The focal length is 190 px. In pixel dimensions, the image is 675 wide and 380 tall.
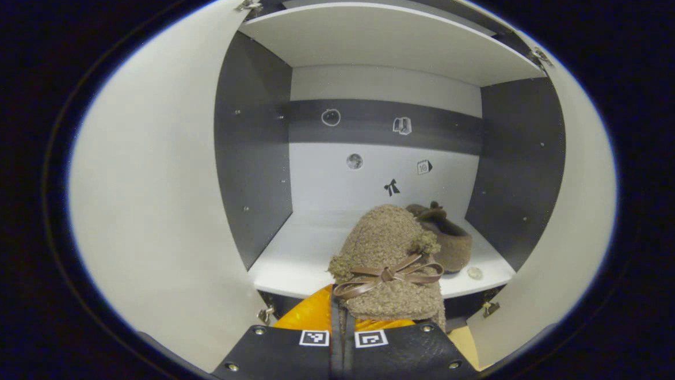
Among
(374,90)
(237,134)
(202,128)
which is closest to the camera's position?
(202,128)

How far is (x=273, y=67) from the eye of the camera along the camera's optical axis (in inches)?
9.71

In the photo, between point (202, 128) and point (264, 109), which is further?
point (264, 109)

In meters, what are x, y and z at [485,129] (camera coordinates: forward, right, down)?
(0.311, 0.355, -0.168)

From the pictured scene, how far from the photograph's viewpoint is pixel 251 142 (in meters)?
0.240

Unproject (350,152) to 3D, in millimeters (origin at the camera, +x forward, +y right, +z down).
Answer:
(376, 28, -89)

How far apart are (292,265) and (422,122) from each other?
15.46 inches

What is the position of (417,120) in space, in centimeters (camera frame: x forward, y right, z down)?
(33.3, 16.7, -16.7)

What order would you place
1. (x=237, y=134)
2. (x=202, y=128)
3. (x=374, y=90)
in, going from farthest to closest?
(x=374, y=90) → (x=237, y=134) → (x=202, y=128)

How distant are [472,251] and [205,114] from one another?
0.467 meters

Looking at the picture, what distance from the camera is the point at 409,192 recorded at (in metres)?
0.397

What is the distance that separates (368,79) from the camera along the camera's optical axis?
31.1 cm

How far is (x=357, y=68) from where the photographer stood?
30.4 cm

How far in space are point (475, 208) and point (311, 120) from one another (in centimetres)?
45.0

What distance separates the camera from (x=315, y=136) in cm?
36.9

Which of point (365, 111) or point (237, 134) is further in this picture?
point (365, 111)

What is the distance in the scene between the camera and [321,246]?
316mm

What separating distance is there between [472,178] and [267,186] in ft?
1.514

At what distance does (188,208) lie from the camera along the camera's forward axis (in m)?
0.124

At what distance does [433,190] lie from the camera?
0.389 meters

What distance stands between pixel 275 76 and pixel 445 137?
14.71 inches

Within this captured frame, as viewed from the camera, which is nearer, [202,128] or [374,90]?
[202,128]

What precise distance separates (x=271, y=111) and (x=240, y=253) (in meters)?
0.266
